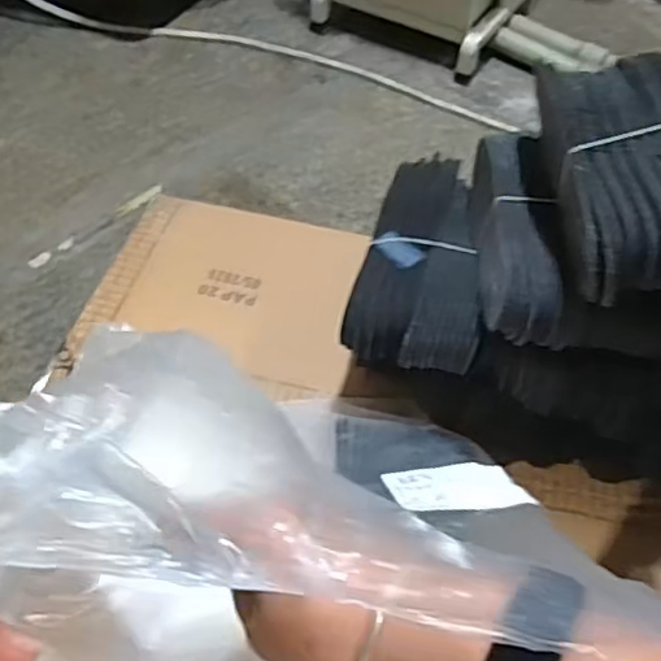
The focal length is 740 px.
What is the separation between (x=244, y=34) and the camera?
166.3 cm

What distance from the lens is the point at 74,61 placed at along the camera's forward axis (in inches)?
61.86

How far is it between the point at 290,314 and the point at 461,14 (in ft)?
3.615

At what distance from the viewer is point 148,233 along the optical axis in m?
0.748

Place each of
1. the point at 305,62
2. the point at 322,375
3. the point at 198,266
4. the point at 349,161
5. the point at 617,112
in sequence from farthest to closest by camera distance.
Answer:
the point at 305,62 > the point at 349,161 > the point at 198,266 > the point at 322,375 > the point at 617,112

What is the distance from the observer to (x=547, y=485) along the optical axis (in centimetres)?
60.0

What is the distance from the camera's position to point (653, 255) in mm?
399

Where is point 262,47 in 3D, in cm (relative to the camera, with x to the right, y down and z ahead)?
(-15.0, -63.3, 162.3)

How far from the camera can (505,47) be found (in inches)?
64.03

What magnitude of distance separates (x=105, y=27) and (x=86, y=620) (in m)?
1.550

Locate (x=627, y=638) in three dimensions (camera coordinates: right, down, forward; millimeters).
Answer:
(99, 102, 250)

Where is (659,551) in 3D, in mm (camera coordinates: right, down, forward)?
(252, 168, 570)

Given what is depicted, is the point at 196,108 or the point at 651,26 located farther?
the point at 651,26

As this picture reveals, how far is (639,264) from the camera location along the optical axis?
0.403 meters

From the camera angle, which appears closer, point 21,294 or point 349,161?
point 21,294

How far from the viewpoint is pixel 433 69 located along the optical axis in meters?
1.624

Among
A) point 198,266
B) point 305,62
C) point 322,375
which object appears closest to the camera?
point 322,375

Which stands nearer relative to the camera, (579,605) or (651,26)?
(579,605)

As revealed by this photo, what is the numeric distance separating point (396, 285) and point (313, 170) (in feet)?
2.813

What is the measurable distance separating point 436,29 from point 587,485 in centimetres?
125.7

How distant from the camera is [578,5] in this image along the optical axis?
72.81 inches

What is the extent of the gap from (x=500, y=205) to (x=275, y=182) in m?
0.878

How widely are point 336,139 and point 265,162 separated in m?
0.160
